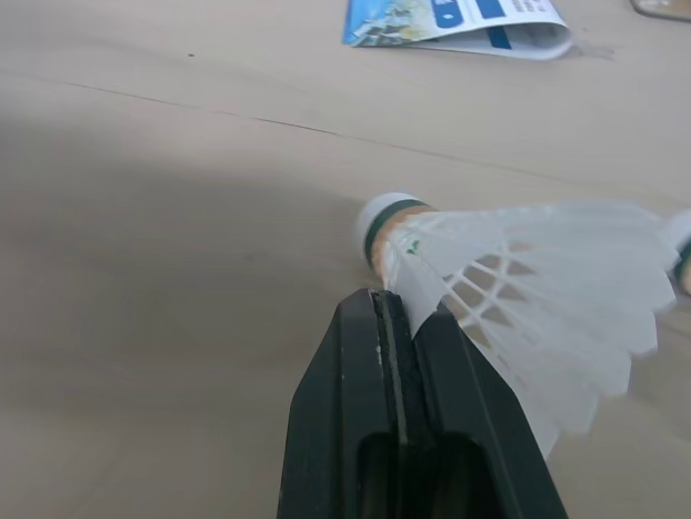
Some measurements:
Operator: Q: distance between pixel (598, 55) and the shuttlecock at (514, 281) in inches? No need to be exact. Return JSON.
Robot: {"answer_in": 8}
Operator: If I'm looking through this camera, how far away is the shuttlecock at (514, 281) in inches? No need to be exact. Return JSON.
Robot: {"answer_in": 5}
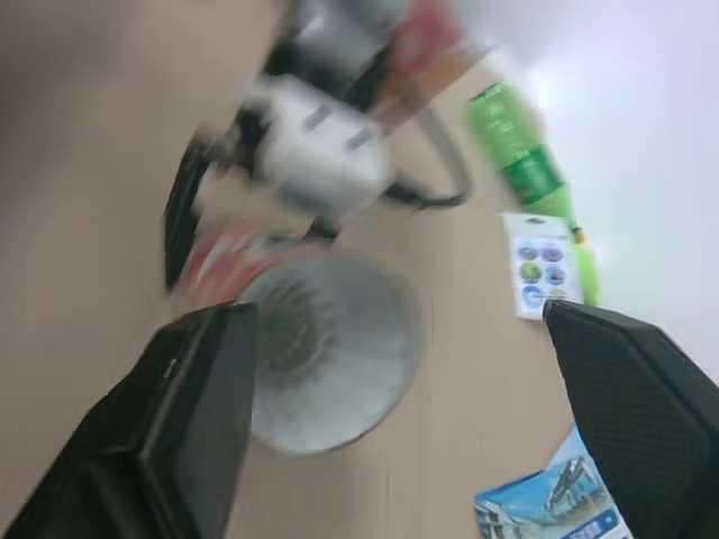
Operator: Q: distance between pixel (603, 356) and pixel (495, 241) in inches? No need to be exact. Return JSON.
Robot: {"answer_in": 17}
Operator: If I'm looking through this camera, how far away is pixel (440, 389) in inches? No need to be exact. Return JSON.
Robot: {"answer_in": 14}
